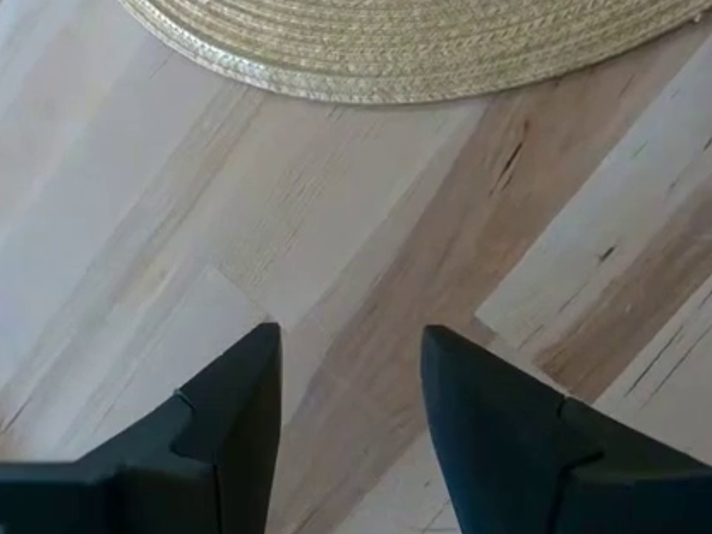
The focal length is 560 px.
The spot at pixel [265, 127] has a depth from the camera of 21 cm.
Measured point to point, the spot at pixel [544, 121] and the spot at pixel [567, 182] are 2 cm apart.
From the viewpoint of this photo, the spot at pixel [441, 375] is 10 cm away.
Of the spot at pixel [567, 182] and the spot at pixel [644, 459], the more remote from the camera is the spot at pixel [567, 182].
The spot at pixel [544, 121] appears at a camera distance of 19 cm.
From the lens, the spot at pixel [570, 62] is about 18 cm away.
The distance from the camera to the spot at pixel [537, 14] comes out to 19 cm.
